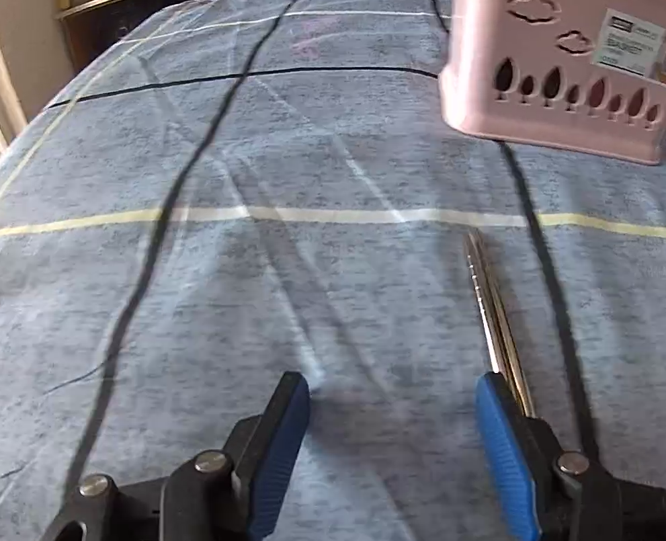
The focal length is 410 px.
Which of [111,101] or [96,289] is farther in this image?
[111,101]

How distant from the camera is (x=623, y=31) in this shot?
144mm

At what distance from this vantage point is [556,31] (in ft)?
0.519

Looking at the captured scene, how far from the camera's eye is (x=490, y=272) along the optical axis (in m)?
0.147

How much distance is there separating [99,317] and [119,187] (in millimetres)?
83

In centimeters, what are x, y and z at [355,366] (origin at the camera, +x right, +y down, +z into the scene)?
(0.7, 3.0, 12.8)

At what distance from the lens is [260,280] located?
151 mm

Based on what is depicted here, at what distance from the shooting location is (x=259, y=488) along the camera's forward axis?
2.92 inches

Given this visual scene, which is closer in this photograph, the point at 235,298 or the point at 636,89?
the point at 235,298

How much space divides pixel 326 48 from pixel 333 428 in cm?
28.7

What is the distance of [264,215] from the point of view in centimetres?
17.3

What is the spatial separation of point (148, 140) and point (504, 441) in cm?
23.9

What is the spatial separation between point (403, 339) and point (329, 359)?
25 millimetres

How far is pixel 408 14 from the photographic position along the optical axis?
359 millimetres

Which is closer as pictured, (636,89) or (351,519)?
(351,519)

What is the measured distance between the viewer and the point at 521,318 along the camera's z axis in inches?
5.28

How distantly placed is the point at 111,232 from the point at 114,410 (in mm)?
89

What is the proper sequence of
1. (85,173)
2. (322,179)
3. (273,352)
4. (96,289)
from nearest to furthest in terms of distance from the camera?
(273,352) < (96,289) < (322,179) < (85,173)

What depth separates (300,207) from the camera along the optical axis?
17.5cm

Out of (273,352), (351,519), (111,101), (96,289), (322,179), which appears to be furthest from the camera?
(111,101)

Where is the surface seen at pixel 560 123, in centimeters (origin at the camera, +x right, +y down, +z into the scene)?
(12.6, -8.5, 19.8)

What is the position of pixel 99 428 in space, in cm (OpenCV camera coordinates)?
(-8.1, 5.2, 11.7)

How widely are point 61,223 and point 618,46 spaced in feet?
0.998
